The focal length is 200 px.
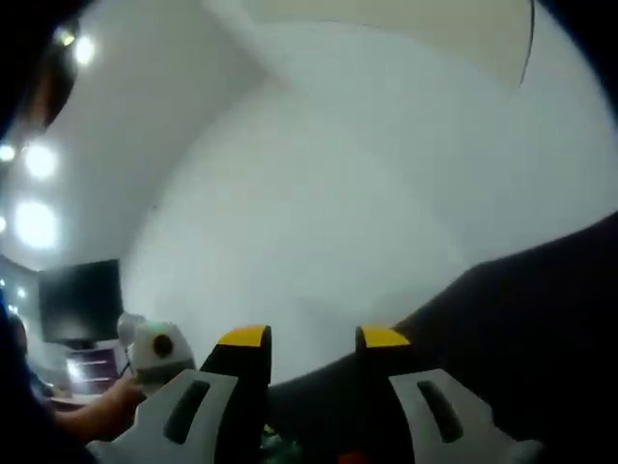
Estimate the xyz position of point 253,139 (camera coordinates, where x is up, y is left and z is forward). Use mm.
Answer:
(486, 304, 963)

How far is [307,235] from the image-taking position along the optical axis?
731 millimetres

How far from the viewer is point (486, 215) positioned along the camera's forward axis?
293 mm

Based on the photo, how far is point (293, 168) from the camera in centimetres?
81.7

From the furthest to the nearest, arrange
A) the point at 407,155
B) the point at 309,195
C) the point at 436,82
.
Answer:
1. the point at 309,195
2. the point at 407,155
3. the point at 436,82

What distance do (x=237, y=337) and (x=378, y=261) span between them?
588mm

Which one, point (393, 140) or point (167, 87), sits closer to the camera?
point (393, 140)

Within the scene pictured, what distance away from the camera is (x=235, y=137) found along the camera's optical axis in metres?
1.033

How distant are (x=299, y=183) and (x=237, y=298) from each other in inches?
21.60

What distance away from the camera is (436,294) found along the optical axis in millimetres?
517

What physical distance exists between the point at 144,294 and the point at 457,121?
196.7 centimetres

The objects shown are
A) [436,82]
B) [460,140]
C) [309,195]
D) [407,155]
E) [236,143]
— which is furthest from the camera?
[236,143]

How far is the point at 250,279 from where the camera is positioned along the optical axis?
0.795 m

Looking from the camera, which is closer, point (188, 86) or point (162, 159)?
point (188, 86)

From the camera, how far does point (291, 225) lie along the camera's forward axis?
767mm

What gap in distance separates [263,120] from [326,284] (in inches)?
35.15

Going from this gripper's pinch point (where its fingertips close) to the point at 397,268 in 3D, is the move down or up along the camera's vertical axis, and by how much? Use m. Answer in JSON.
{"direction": "down", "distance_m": 0.054}

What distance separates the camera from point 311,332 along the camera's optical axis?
653mm

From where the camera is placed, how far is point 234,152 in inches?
39.60

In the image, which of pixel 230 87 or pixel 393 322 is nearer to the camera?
pixel 393 322

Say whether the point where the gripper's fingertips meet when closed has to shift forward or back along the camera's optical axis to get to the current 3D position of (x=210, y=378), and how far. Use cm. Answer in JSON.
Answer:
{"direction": "back", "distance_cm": 7.9}

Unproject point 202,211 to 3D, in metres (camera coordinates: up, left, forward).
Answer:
(0.118, 0.602, 1.011)

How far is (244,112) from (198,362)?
1.490 meters

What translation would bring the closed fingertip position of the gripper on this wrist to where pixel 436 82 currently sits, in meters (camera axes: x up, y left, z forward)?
(0.268, -0.166, 0.062)

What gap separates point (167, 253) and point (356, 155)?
1249 millimetres

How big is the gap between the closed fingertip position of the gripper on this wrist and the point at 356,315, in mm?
539

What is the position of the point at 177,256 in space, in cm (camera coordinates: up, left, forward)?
(-14.4, 81.1, 103.9)
